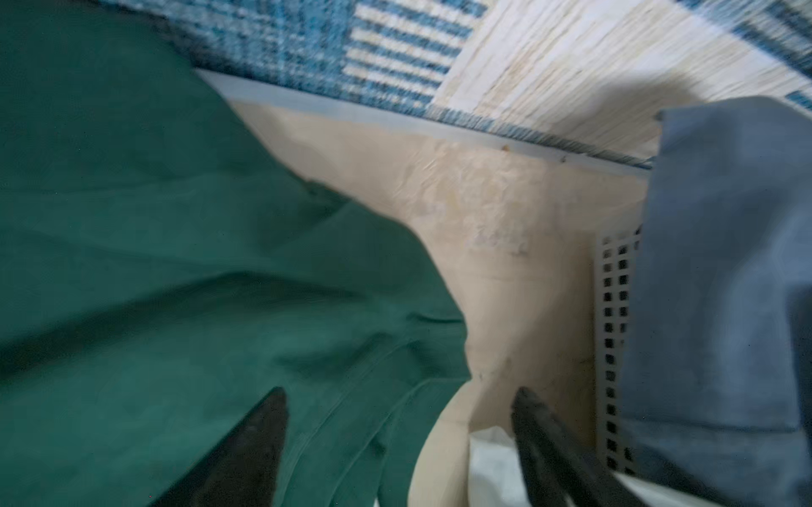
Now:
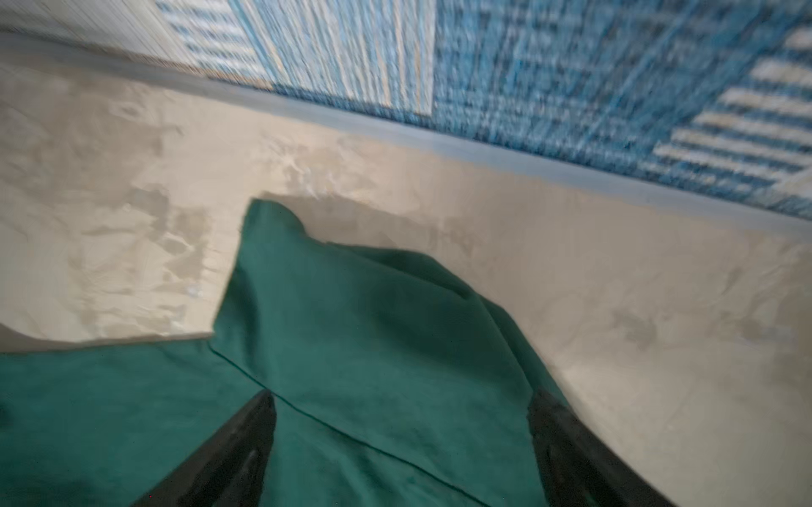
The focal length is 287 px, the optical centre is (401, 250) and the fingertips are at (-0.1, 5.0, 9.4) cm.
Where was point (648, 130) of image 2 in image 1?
[326, 48]
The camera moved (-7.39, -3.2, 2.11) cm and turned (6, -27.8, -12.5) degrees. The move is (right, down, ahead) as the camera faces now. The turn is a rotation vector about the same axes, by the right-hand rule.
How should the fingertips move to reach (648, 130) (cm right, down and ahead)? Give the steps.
Same point in image 1: (326, 48)
Lens distortion: small
Without the rotation = (326, 48) rotated by (-6, 27.8, 12.5) degrees = (509, 89)
Shift in x = 509 - 648 = -139 px
Pixels from centre = 509 - 401 = 108 px
Depth = (focal length * move right - pixels from centre * move ahead) / shift = (287 * (-7.39) - 108 * 2.11) / (-139) = (-2120.93 - 227.88) / (-139) = -2348.81 / (-139) = 16.9 cm
Right of the camera: about 14.6 cm
Down from the camera: about -6.7 cm
From the fingertips = (right, down, depth) - fingertips = (14.6, -6.7, 16.9) - (-0.1, 5.0, 9.4) = (14.7, -11.7, 7.5) cm
Between the fingers? no
